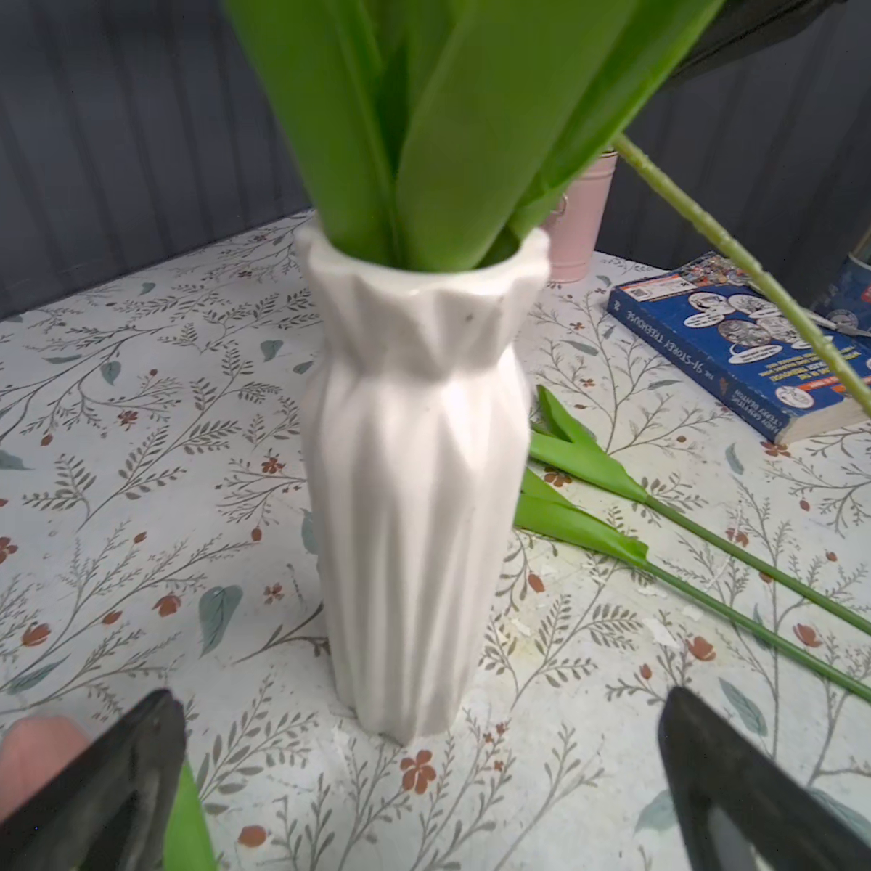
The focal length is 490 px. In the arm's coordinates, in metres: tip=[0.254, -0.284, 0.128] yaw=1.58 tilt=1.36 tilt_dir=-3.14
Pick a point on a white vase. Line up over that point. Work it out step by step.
White vase: pixel (413, 491)
Where the gripper would land: below the image
Offset right in the image ≈ -0.002 m
Offset up in the image ≈ 0.033 m
Image right, in the arm's axes = (cos(yaw), sin(yaw)) = (cos(1.58), sin(1.58)) = (-0.009, 1.000)
Image up, in the arm's axes = (-sin(yaw), cos(yaw)) = (-1.000, -0.009)
Move = offset right · image right + offset up · image up = -0.002 · (-0.009, 1.000) + 0.033 · (-1.000, -0.009) = (-0.033, -0.002) m
Goal = tip + move = (0.254, -0.284) + (-0.033, -0.002) = (0.221, -0.286) m
Distance to move = √((-0.033)² + (-0.002)²) = 0.033 m
Lined up before moving (within 0.02 m)? 0.033 ≥ 0.02, so no
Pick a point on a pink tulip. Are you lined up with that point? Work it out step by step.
Pink tulip: pixel (34, 761)
Where the gripper would land: below the image
Offset right in the image ≈ -0.126 m
Offset up in the image ≈ 0.020 m
Image right, in the arm's axes = (cos(yaw), sin(yaw)) = (cos(1.58), sin(1.58)) = (-0.009, 1.000)
Image up, in the arm's axes = (-sin(yaw), cos(yaw)) = (-1.000, -0.009)
Move = offset right · image right + offset up · image up = -0.126 · (-0.009, 1.000) + 0.020 · (-1.000, -0.009) = (-0.019, -0.126) m
Goal = tip + move = (0.254, -0.284) + (-0.019, -0.126) = (0.235, -0.410) m
Distance to move = √((-0.019)² + (-0.126)²) = 0.127 m
Lined up (within 0.02 m)? 0.127 ≥ 0.02, so no
